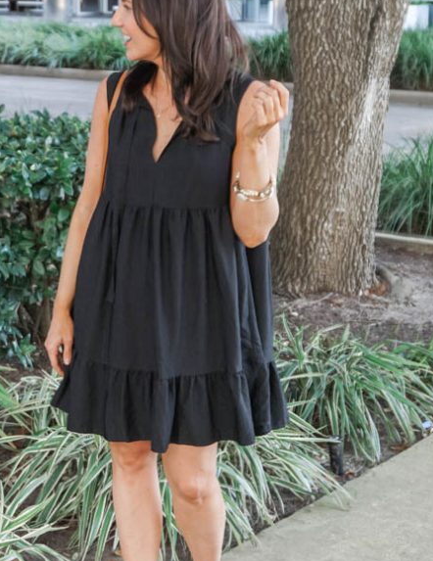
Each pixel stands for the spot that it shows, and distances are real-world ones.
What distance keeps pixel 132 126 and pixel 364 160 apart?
3.83 metres

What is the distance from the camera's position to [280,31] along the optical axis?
810 inches

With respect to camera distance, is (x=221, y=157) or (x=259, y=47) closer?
(x=221, y=157)

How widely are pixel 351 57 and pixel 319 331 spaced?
1583 mm

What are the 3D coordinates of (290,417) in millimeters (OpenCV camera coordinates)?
(288, 536, 4675)

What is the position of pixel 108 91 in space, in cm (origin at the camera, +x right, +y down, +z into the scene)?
(-28, -50, 313)

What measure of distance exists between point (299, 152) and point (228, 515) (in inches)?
122

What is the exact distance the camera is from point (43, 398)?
4.60 meters

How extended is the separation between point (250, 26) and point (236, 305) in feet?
105

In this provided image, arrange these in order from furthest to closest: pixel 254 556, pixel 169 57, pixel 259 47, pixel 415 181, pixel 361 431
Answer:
pixel 259 47
pixel 415 181
pixel 361 431
pixel 254 556
pixel 169 57

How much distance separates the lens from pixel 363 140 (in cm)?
662

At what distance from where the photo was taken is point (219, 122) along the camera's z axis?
293cm

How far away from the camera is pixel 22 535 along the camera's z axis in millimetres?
3853

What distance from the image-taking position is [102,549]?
3809 mm

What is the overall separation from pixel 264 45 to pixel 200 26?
16599 mm

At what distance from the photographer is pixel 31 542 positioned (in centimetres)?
387

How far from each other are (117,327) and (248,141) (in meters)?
0.57

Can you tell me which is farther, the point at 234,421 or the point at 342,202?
the point at 342,202

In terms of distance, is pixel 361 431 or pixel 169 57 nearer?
pixel 169 57

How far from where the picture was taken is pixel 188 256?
2.95 meters

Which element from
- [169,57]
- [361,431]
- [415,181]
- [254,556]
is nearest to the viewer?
[169,57]

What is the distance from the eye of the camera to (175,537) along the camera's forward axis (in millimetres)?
3867

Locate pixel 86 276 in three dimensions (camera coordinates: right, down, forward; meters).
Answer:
(-0.33, -0.01, 3.05)
